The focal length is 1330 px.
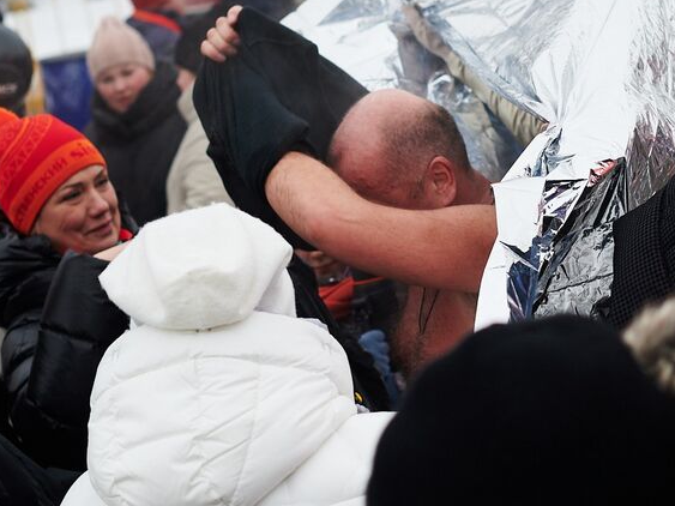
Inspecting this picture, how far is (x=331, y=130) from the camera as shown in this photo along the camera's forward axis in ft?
8.51

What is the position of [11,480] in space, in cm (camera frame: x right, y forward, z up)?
(-60, 245, -42)

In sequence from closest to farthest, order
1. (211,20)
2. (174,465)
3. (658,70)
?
(174,465), (658,70), (211,20)

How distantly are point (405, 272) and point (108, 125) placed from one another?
9.35ft

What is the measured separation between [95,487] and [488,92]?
1.17 m

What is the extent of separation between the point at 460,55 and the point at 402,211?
0.52 meters

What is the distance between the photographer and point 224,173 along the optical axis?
2712 millimetres

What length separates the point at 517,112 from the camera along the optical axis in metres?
2.52

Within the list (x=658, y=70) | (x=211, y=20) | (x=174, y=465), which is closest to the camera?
(x=174, y=465)

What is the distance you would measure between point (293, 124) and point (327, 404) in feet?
2.34

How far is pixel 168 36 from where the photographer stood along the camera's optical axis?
642 centimetres

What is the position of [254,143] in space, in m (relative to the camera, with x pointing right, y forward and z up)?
(-0.15, 2.48, 0.21)

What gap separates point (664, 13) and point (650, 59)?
0.19m

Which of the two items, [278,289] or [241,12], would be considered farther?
[241,12]

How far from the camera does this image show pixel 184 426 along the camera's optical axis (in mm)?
1817

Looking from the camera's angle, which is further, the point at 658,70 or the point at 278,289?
the point at 658,70

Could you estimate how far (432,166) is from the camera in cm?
246

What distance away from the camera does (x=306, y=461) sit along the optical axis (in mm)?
1884

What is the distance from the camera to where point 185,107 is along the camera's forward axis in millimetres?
4708

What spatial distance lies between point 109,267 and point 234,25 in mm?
742

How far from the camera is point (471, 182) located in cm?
250

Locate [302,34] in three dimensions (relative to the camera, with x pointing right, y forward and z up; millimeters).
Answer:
(-79, 2991, 495)

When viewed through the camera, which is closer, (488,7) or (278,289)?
(278,289)
